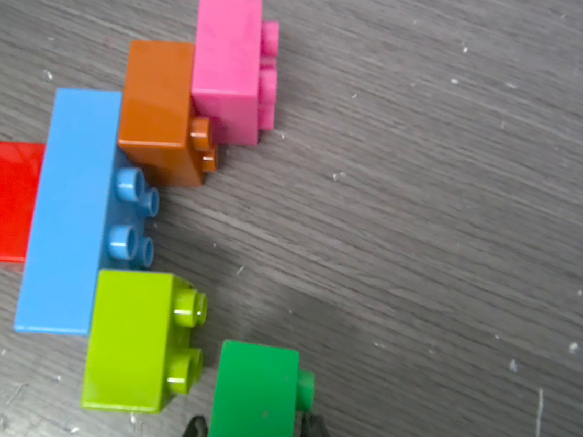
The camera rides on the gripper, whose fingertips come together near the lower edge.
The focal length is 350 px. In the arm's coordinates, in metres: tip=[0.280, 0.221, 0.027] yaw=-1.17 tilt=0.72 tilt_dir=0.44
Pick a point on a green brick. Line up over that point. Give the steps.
Green brick: pixel (254, 388)
Spot straight below the gripper: (269, 433)
Error right in the image: about -0.003 m
Error up in the image: about 0.013 m
Image right, in the arm's axes = (cos(yaw), sin(yaw)) = (cos(-1.17), sin(-1.17)) = (0.390, -0.921)
Image up, in the arm's axes = (-sin(yaw), cos(yaw)) = (0.921, 0.390)
Move = error right * image right + error up * image up = -0.003 * (0.390, -0.921) + 0.013 * (0.921, 0.390) = (0.011, 0.008) m
New position = tip + move = (0.280, 0.221) + (0.011, 0.008) = (0.291, 0.229) m
Length of the move = sqrt(0.011^2 + 0.008^2) = 0.014 m
Lined up before the move (within 0.02 m)? 0.014 < 0.02, so yes
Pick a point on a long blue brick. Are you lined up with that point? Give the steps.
Long blue brick: pixel (70, 210)
Spot straight below the gripper: (269, 433)
Error right in the image: about -0.049 m
Error up in the image: about 0.052 m
Image right, in the arm's axes = (cos(yaw), sin(yaw)) = (cos(-1.17), sin(-1.17)) = (0.390, -0.921)
Image up, in the arm's axes = (-sin(yaw), cos(yaw)) = (0.921, 0.390)
Move = error right * image right + error up * image up = -0.049 * (0.390, -0.921) + 0.052 * (0.921, 0.390) = (0.029, 0.065) m
New position = tip + move = (0.280, 0.221) + (0.029, 0.065) = (0.309, 0.286) m
Length of the move = sqrt(0.029^2 + 0.065^2) = 0.071 m
Lined up (within 0.02 m)? 0.071 >= 0.02, so no
